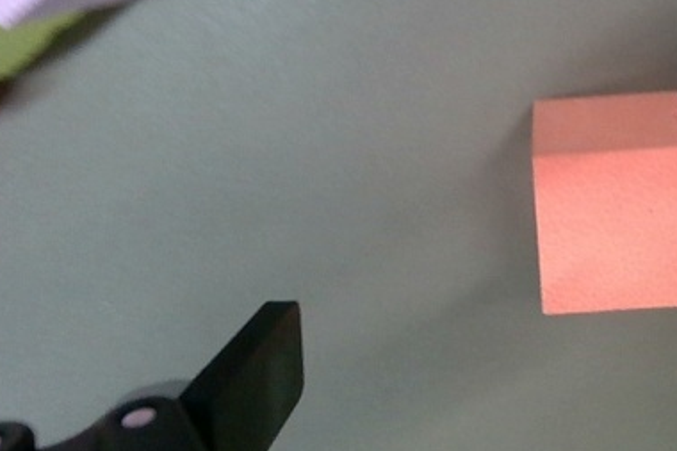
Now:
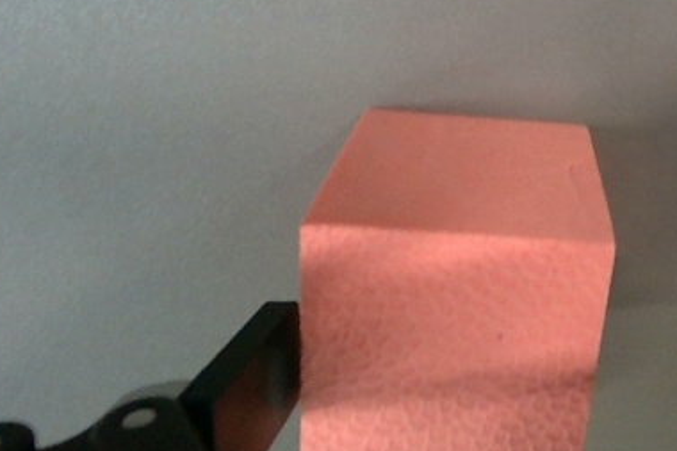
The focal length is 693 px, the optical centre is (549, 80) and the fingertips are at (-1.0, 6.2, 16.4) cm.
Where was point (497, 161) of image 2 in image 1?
[628, 115]
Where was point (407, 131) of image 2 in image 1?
[567, 107]
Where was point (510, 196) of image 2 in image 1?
[641, 130]
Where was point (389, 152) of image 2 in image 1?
[561, 119]
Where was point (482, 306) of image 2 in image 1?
[636, 193]
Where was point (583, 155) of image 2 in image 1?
out of view
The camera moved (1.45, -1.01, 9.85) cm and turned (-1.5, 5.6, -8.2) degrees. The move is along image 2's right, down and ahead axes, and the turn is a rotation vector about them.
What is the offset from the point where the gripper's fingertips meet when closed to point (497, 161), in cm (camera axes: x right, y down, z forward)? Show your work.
In image 1: (628, 115)
Lens distortion: small
With the camera's turn undone = (628, 115) rotated by (1.5, -5.6, 8.2) degrees = (556, 103)
Parallax in x = 556 - 497 = 59 px
Pixels from centre = 556 - 549 = 7 px
Depth = (focal length * move right - pixels from centre * move ahead) / parallax = (693 * 1.45 - 7 * 9.85) / 59 = (1004.85 - 68.95) / 59 = 935.9 / 59 = 15.9 cm
Right of the camera = (x - centre x) * depth / focal length = (497 - 549) * 15.9 / 693 = -1.2 cm
Down from the camera = (y - centre y) * depth / focal length = (161 - 80) * 15.9 / 693 = 1.9 cm
Offset = (right, down, depth) - fingertips = (-1.2, 1.9, 15.9) - (-1.0, 6.2, 16.4) = (-0.2, -4.3, -0.5) cm
Would closing now pinch that exact spot? no
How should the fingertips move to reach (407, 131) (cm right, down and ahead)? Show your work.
In image 1: (567, 107)
Lens distortion: small
With the camera's turn undone = (567, 107) rotated by (1.5, -5.6, 8.2) degrees = (497, 86)
Parallax in x = 497 - 407 = 90 px
Pixels from centre = 497 - 549 = -52 px
Depth = (focal length * move right - pixels from centre * move ahead) / parallax = (693 * 1.45 - (-52) * 9.85) / 90 = (1004.85 - (-512.2)) / 90 = 1517.05 / 90 = 16.9 cm
Right of the camera = (x - centre x) * depth / focal length = (407 - 549) * 16.9 / 693 = -3.5 cm
Down from the camera = (y - centre y) * depth / focal length = (131 - 80) * 16.9 / 693 = 1.2 cm
Offset = (right, down, depth) - fingertips = (-3.5, 1.2, 16.9) - (-1.0, 6.2, 16.4) = (-2.5, -5.0, 0.5) cm
Would closing now pinch that exact spot? no
